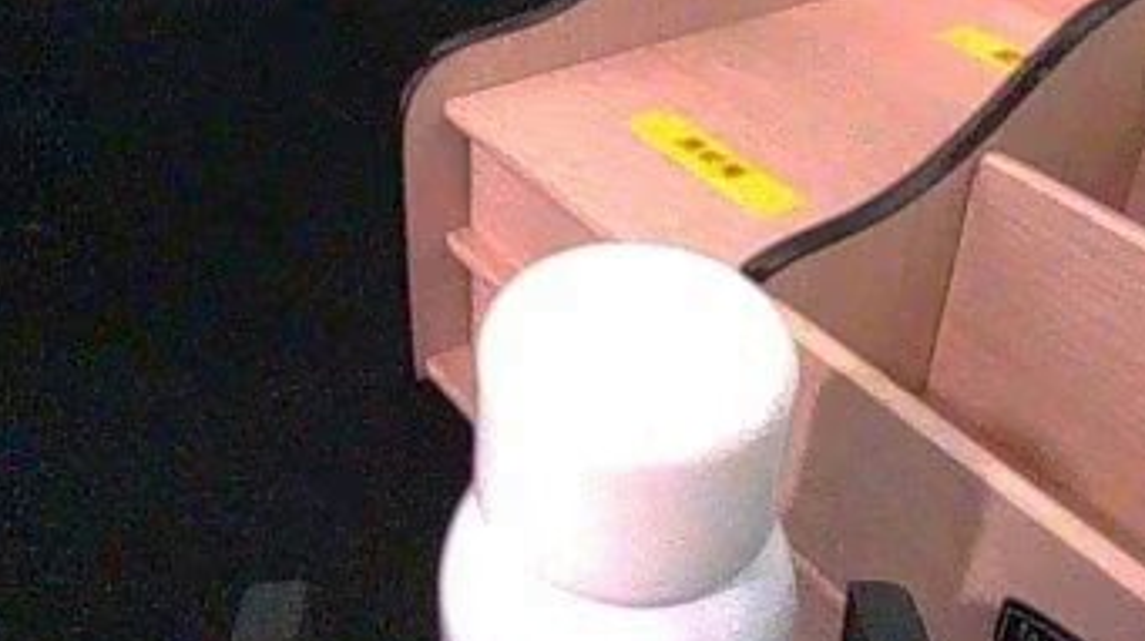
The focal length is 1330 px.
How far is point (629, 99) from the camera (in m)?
0.324
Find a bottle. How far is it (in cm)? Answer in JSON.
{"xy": [616, 558], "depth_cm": 14.0}
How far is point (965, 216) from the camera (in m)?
0.267
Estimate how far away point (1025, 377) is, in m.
0.265
